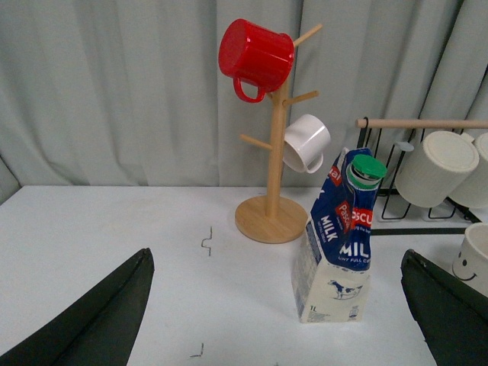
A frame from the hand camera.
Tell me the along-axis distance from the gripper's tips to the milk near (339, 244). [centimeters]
15.5 centimeters
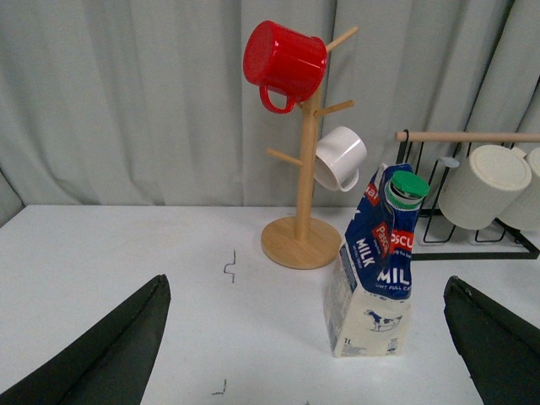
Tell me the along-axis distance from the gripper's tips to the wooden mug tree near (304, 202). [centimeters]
34.8 centimeters
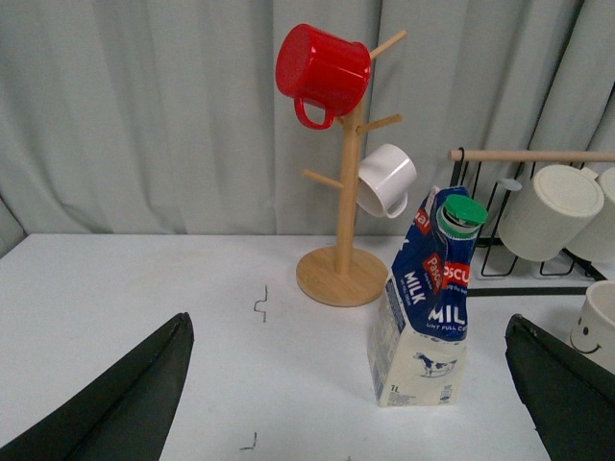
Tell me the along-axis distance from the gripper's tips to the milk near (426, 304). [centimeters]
16.1 centimeters
